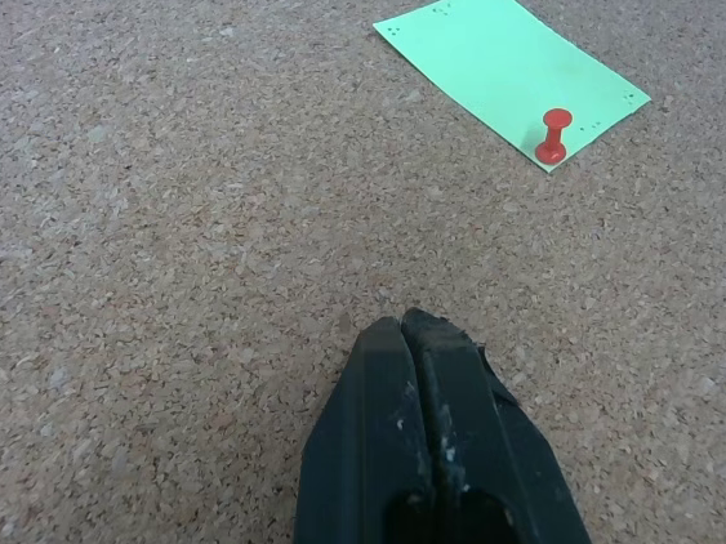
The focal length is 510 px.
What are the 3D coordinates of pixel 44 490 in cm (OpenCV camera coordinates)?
(-5.6, 3.8, 8.6)

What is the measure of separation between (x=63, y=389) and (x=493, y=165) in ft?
0.367

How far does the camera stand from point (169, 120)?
0.441ft

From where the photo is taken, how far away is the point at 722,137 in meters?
0.148

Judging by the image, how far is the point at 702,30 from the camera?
17.7 centimetres

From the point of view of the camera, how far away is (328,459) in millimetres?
62

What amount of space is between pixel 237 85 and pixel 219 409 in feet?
0.304

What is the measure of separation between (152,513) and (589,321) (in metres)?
0.095

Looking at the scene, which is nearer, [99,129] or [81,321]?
[81,321]

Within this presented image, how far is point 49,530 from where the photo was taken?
0.083 metres

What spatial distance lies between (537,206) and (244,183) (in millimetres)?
73

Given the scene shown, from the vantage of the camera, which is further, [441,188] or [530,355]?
[441,188]

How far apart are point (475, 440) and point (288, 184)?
0.084 m

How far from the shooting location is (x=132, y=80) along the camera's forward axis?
0.142 meters

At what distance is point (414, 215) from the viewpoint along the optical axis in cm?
12.3

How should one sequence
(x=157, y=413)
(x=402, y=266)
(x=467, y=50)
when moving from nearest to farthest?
(x=157, y=413), (x=402, y=266), (x=467, y=50)

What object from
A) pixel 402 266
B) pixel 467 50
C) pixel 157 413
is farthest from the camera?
pixel 467 50

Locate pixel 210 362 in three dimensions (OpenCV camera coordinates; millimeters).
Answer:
(-30, 18, 100)

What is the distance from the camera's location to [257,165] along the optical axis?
128 millimetres

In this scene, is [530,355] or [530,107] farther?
[530,107]

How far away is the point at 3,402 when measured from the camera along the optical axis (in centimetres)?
9.3

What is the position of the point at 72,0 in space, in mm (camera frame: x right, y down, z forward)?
(-91, -86, 160)

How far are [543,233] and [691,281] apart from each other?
3.6cm
